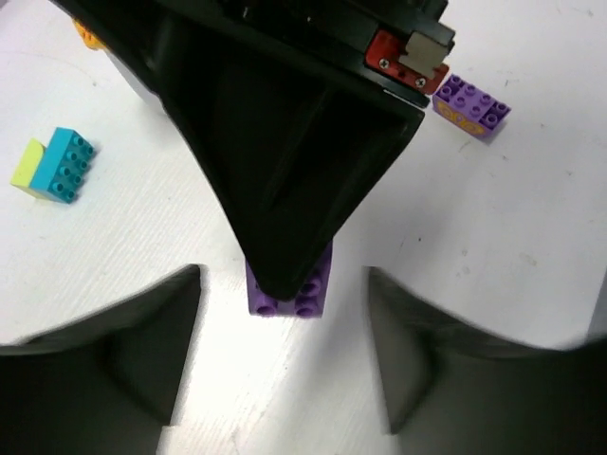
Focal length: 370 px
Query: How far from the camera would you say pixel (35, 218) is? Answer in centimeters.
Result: 35.4 cm
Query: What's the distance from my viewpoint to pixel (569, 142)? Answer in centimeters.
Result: 33.9 cm
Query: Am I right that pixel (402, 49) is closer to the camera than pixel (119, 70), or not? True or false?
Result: true
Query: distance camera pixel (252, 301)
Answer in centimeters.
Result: 15.1 cm
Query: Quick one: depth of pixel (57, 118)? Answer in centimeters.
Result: 38.9 cm
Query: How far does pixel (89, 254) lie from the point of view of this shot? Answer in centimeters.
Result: 33.9 cm
